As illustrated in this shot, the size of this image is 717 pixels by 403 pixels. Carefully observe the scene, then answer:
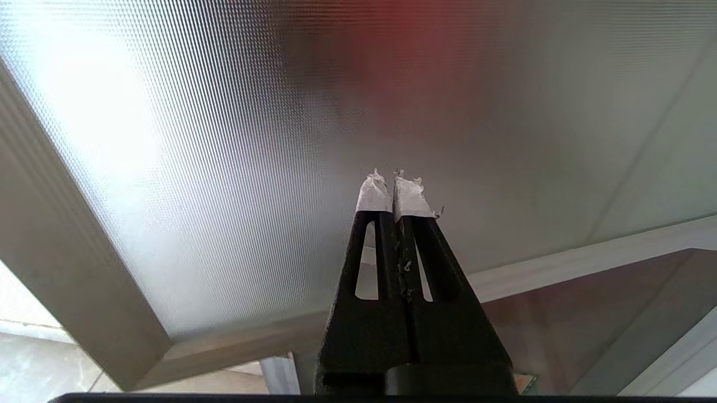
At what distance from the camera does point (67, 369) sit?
1128 mm

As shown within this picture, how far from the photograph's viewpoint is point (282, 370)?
0.68 meters

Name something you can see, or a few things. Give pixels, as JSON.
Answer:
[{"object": "ribbed translucent pane", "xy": [252, 139]}]

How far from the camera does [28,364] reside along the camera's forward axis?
3.745ft

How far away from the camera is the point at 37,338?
1.20 metres

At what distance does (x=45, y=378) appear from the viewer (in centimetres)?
111.1

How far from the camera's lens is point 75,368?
113.1 centimetres
